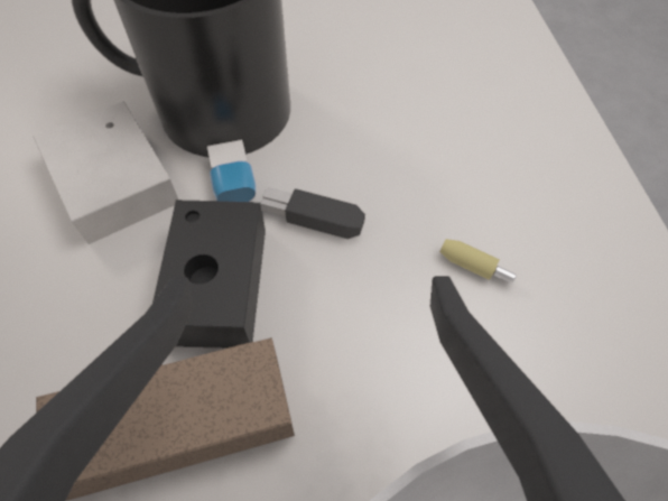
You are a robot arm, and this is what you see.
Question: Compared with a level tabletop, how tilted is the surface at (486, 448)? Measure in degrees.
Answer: 80 degrees

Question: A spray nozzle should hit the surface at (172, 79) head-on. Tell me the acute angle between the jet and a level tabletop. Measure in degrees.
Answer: 0 degrees

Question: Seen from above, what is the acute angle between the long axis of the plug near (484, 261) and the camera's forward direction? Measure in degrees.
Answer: 61 degrees

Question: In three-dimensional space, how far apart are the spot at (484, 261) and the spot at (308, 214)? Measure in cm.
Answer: 9 cm

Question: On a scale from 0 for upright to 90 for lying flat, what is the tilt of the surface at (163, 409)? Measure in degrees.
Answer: 90 degrees

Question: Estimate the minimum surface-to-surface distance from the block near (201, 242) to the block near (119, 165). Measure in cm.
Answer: 2 cm

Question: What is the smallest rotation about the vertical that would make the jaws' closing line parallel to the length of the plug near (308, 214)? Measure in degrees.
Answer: 18 degrees

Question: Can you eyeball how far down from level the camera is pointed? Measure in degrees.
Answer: 59 degrees

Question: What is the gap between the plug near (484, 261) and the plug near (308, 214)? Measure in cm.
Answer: 4 cm

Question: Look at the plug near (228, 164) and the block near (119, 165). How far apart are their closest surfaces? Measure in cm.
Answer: 2 cm

